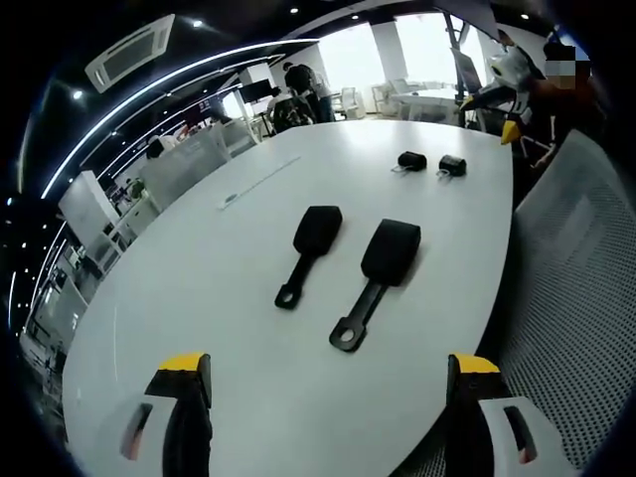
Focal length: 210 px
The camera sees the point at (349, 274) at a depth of 24.0 centimetres.
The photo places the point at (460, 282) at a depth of 19.1 centimetres.
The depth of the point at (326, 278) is 24.5 centimetres.
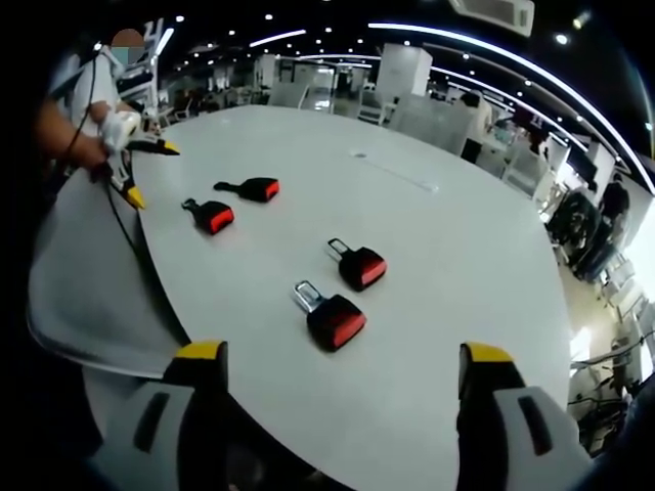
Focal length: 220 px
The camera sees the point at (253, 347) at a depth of 19.9 centimetres.
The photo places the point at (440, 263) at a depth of 32.1 centimetres.
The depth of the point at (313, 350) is 20.7 centimetres.
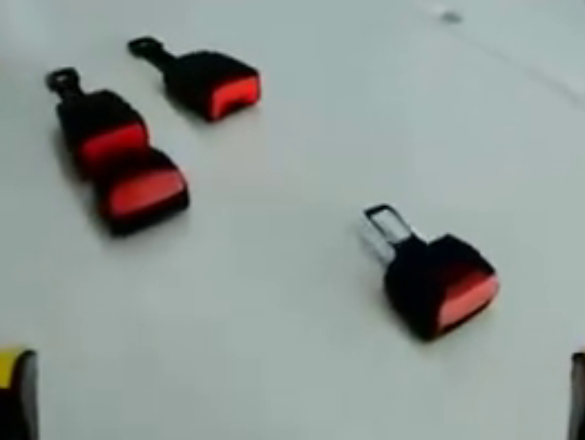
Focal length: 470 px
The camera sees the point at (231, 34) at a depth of 45.2 centimetres.
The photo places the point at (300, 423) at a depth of 19.9 centimetres.
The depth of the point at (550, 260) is 28.2 centimetres.
